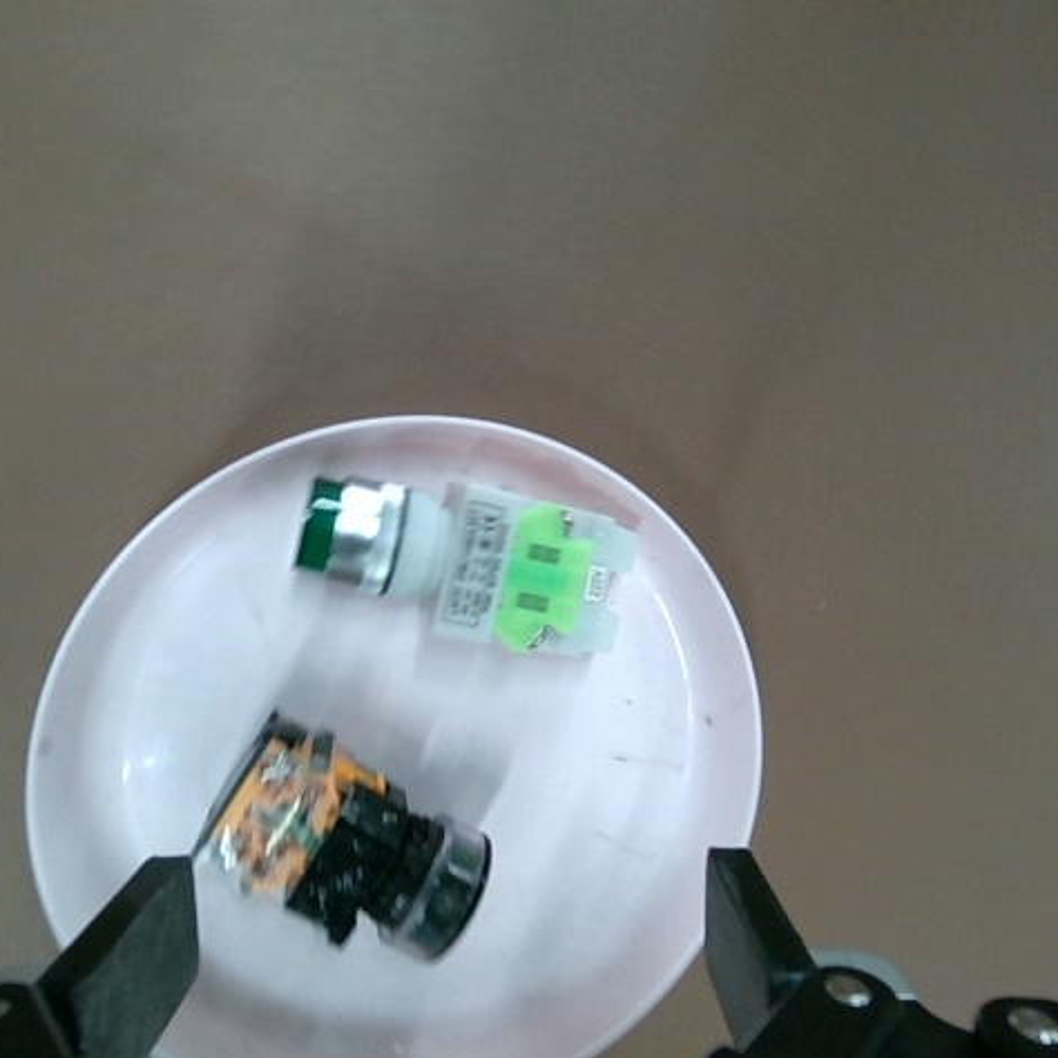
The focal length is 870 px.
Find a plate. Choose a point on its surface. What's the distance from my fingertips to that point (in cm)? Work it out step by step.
Where the fingertips would meet: at (454, 872), depth ≈ 16.4 cm
Plate: at (603, 768), depth ≈ 24.7 cm
Ahead = object depth - fingertip depth = 24.7 - 16.4 = 8.3 cm
Right of the fingertips ≈ 3.7 cm
Down from the fingertips ≈ 0.1 cm
Total distance = sqrt(ahead^2 + right^2 + down^2) = sqrt(8.3^2 + 3.7^2 + 0.1^2) = 9.1 cm
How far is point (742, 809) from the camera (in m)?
0.238
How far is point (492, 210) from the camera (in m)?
0.225
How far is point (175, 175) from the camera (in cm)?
20.8
